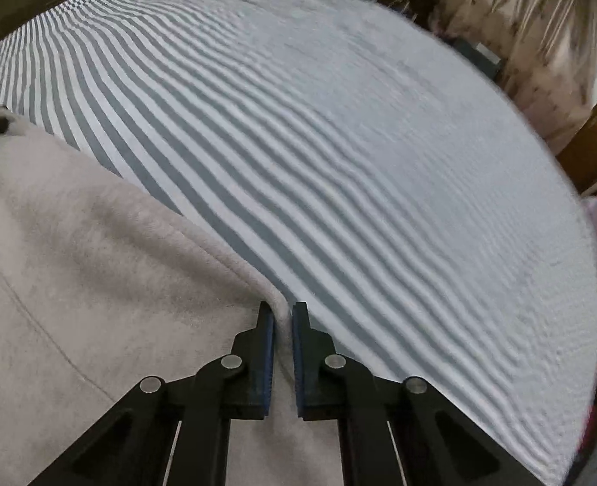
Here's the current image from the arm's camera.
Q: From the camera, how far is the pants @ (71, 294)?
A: 5.6in
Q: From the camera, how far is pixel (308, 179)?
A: 9.0in
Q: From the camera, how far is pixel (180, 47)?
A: 10.9in
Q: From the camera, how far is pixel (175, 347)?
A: 5.5in
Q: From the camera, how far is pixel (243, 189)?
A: 8.1in
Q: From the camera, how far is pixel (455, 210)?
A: 10.9in
